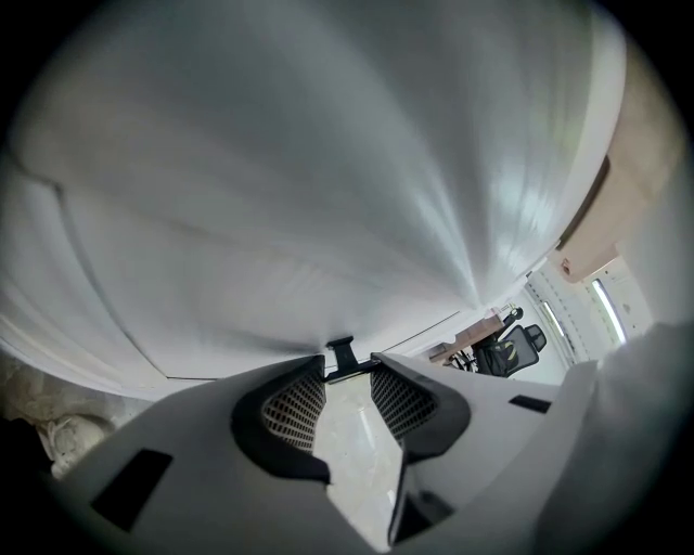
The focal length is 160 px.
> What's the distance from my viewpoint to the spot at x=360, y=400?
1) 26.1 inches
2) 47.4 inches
1
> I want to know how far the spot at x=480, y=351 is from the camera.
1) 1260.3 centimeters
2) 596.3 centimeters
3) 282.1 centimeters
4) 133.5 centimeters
4
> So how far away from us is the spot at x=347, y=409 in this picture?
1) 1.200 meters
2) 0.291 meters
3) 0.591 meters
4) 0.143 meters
3
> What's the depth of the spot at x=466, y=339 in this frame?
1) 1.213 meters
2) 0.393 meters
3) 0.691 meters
1
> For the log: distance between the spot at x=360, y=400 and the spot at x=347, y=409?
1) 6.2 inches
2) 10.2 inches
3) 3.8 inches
3
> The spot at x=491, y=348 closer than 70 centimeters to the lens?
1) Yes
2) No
2
